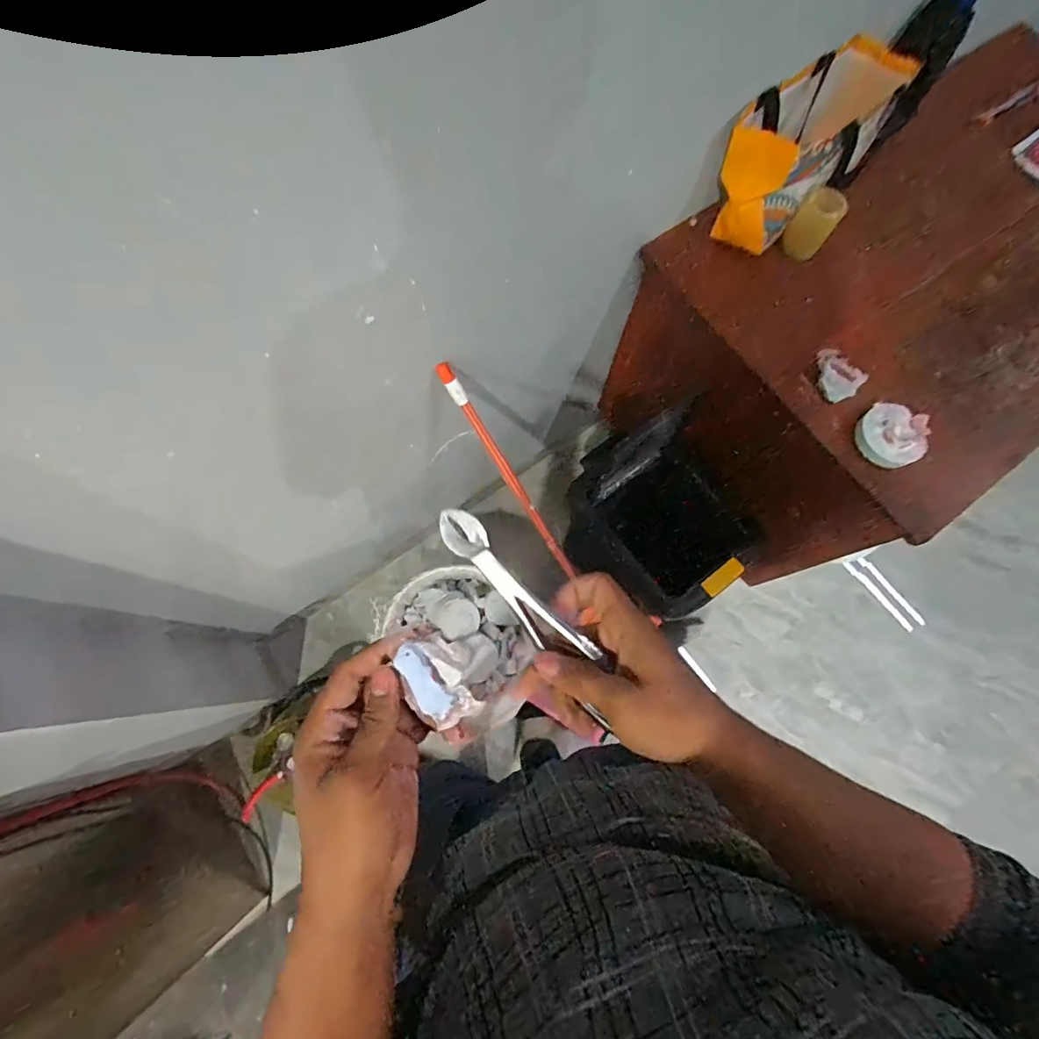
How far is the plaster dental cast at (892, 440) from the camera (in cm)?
80.3
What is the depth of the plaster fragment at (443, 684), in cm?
31.9
